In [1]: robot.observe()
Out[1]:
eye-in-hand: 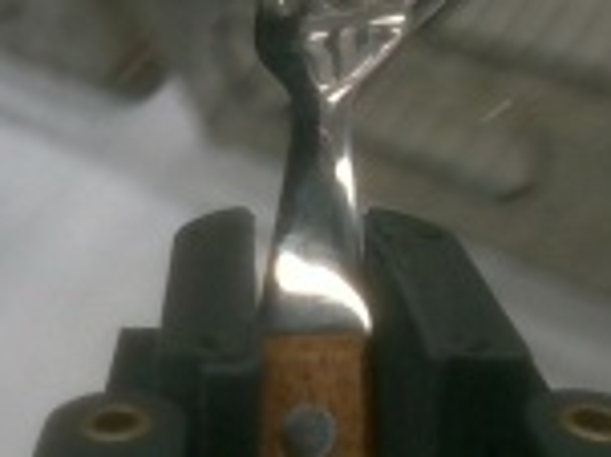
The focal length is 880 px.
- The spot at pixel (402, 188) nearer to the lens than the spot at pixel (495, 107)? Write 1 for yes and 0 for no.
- 0
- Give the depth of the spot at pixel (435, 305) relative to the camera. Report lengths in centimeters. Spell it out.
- eight centimetres
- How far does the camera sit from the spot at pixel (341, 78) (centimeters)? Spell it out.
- eleven centimetres
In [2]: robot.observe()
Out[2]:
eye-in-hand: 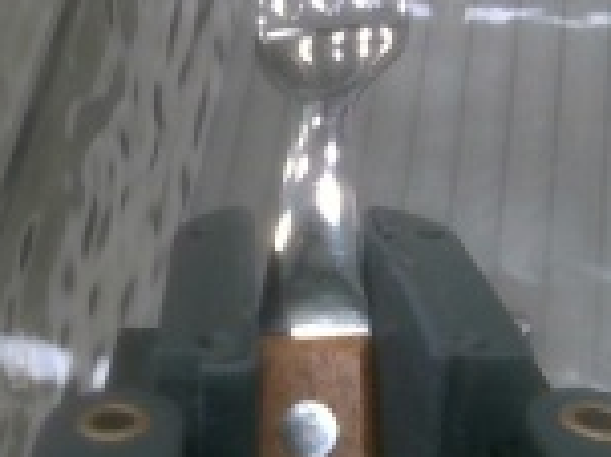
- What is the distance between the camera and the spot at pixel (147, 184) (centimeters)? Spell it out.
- eighteen centimetres
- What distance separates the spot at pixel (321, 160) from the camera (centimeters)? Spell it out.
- ten centimetres
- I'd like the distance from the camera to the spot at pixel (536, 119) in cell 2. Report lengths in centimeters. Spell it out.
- twenty centimetres
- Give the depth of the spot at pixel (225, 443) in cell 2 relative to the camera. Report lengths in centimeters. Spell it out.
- seven centimetres
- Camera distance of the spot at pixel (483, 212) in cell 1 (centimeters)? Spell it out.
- twenty-one centimetres
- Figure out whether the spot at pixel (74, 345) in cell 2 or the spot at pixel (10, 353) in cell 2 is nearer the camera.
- the spot at pixel (10, 353) in cell 2
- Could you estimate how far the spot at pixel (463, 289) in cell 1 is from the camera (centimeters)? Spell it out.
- nine centimetres
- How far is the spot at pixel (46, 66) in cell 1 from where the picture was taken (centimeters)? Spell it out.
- thirty-one centimetres
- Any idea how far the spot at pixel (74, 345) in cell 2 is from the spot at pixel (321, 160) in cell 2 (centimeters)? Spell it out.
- seven centimetres
